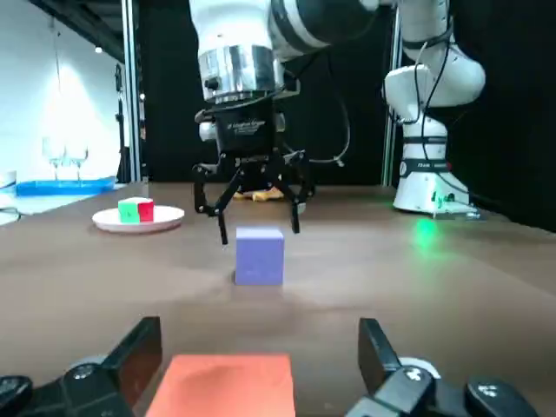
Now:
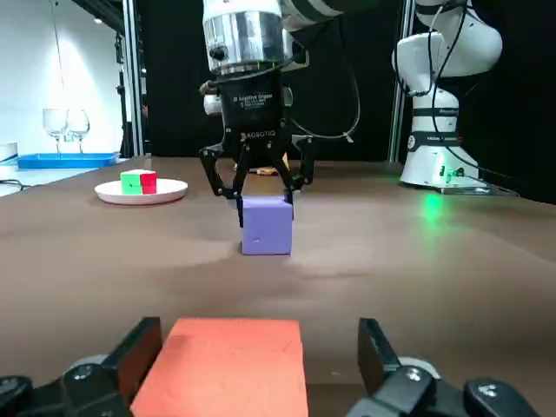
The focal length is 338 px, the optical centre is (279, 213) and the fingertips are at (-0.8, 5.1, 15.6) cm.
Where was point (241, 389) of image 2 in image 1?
out of view
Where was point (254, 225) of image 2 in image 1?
[247, 254]
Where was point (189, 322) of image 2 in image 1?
[185, 359]
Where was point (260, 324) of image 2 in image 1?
[251, 359]
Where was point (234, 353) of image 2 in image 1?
[227, 386]
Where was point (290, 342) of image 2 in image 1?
[280, 377]
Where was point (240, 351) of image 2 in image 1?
[233, 383]
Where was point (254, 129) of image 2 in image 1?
[247, 154]
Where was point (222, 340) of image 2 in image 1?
[216, 374]
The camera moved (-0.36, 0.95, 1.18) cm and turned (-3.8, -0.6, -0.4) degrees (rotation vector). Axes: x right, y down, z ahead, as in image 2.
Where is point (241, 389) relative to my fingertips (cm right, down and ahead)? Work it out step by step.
In image 1: out of view, so can't triangulate
Estimated depth ~ 12.3 cm
Right of the camera = (x - centre x) * depth / focal length = (241 - 279) * 12.3 / 338 = -1.4 cm
Down from the camera = (y - centre y) * depth / focal length = (389 - 213) * 12.3 / 338 = 6.4 cm
From the fingertips = (right, down, depth) - fingertips = (-1.4, 6.4, 12.3) - (-0.8, 5.1, 15.6) = (-0.6, 1.3, -3.3) cm
Is that point where the fingertips would close? maybe
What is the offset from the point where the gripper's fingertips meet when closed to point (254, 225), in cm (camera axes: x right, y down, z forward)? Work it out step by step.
In image 1: (247, 254)
Lens distortion: small
With the camera's turn undone = (247, 254) rotated by (3.8, 0.6, 0.4) degrees = (251, 231)
Parallax in y = 231 - 225 = 6 px, too small to triangulate
Estimated depth ~ 40.2 cm
Right of the camera = (x - centre x) * depth / focal length = (254 - 279) * 40.2 / 338 = -3.0 cm
Down from the camera = (y - centre y) * depth / focal length = (225 - 213) * 40.2 / 338 = 1.4 cm
From the fingertips = (right, down, depth) - fingertips = (-3.0, 1.4, 40.2) - (-0.8, 5.1, 15.6) = (-2.2, -3.7, 24.6) cm
Is that point where the fingertips would close? no
